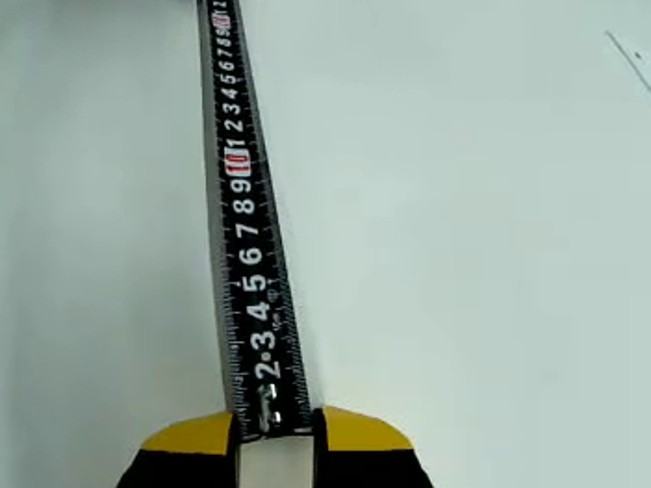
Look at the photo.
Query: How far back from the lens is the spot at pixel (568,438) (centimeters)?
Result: 13.6 cm
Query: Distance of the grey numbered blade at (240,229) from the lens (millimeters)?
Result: 139 mm
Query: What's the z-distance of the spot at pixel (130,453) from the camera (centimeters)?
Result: 11.6 cm
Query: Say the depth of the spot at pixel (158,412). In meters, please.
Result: 0.124 m
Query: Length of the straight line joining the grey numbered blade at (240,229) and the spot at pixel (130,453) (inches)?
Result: 3.7 in
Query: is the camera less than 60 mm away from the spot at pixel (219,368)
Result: no
